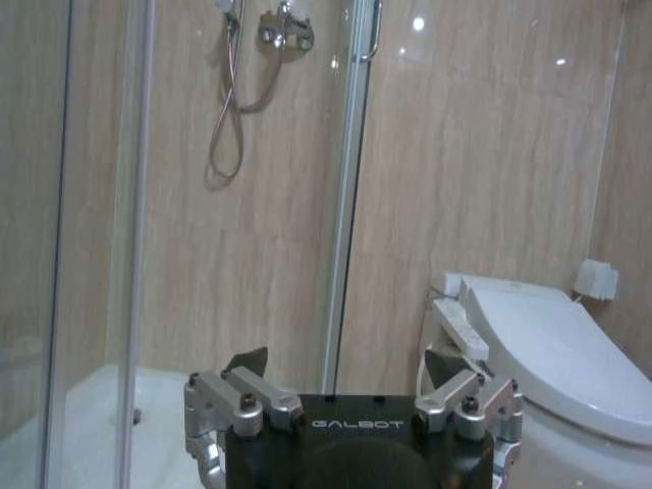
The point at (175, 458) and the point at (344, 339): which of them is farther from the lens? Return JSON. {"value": "point at (344, 339)"}
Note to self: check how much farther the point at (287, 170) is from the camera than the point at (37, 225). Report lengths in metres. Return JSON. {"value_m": 0.81}
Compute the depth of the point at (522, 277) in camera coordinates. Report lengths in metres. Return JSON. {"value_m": 1.44}
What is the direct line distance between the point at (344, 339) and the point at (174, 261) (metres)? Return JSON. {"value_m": 0.71}
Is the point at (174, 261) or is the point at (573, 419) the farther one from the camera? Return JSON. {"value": "point at (174, 261)"}
